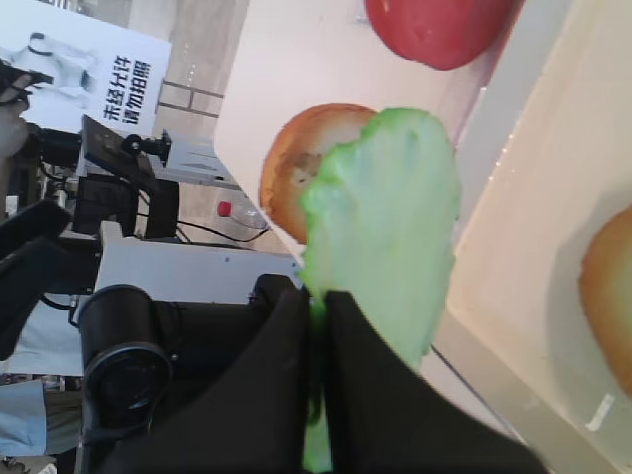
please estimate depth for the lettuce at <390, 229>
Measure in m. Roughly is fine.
0.14

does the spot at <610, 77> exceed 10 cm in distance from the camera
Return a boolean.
true

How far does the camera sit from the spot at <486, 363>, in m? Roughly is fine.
0.26

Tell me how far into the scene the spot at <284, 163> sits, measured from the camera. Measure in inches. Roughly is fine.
11

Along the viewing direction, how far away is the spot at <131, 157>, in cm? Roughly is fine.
113

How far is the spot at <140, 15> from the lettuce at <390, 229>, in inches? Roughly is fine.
158

